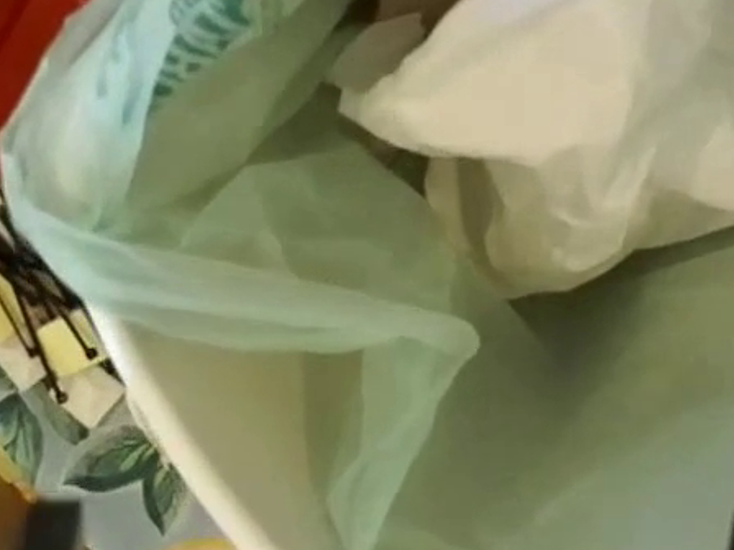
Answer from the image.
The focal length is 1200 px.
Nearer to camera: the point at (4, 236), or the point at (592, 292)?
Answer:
The point at (592, 292).
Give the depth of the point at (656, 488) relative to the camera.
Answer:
27.8 cm.
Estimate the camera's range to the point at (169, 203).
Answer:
27.5 cm.
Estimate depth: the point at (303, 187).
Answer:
30.2 cm.
